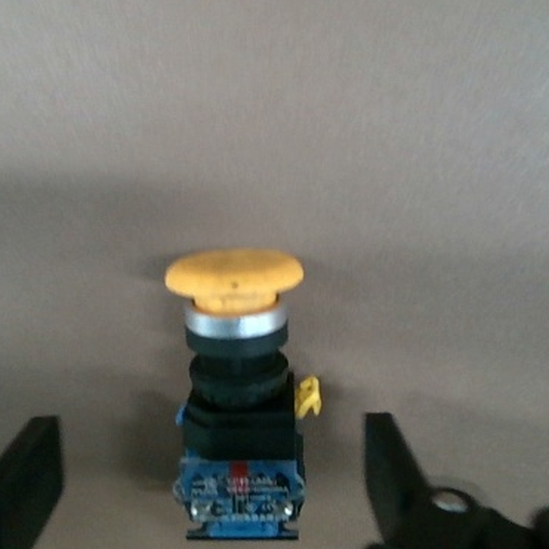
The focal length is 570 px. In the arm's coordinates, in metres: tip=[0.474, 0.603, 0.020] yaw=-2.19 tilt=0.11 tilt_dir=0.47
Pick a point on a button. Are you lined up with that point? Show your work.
Button: pixel (236, 395)
Going straight down, the gripper lands at: (212, 428)
Error right in the picture ≈ 0.007 m
Error up in the picture ≈ 0.012 m
Picture right, in the arm's axes = (cos(yaw), sin(yaw)) = (cos(-2.19), sin(-2.19)) = (-0.580, -0.814)
Picture up, in the arm's axes = (-sin(yaw), cos(yaw)) = (0.814, -0.580)
Move = error right × picture right + error up × picture up = 0.007 × (-0.580, -0.814) + 0.012 × (0.814, -0.580) = (0.006, -0.013) m
Goal = tip + move = (0.474, 0.603) + (0.006, -0.013) = (0.480, 0.590) m
Length of the move = √(0.006² + (-0.013)²) = 0.014 m
Lined up (within 0.02 m)? 0.014 < 0.02, so yes
